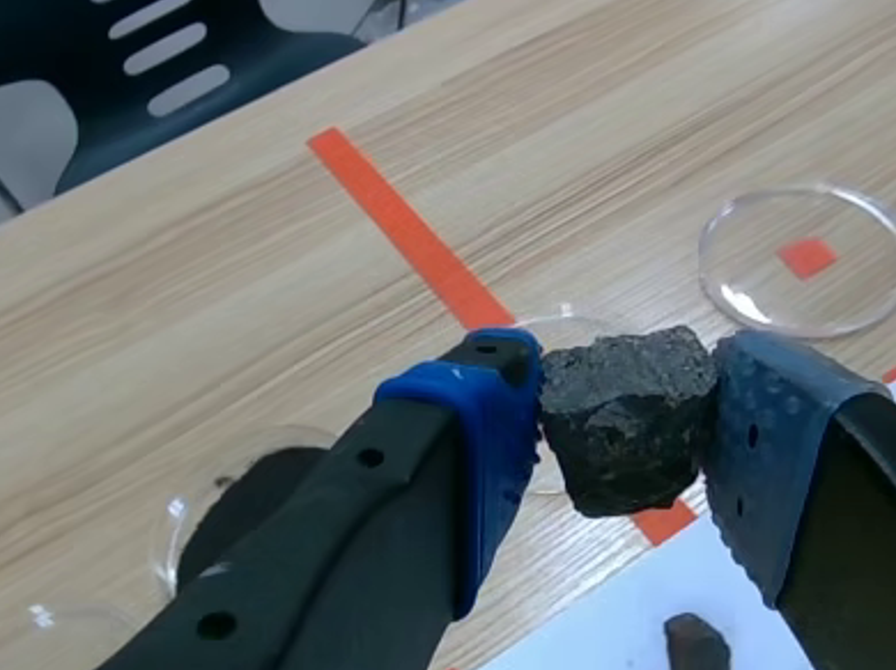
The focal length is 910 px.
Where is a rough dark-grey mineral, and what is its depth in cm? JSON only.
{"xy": [630, 416], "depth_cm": 12.9}
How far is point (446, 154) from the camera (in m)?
0.491
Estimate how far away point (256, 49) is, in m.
1.158
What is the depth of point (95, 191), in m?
0.520
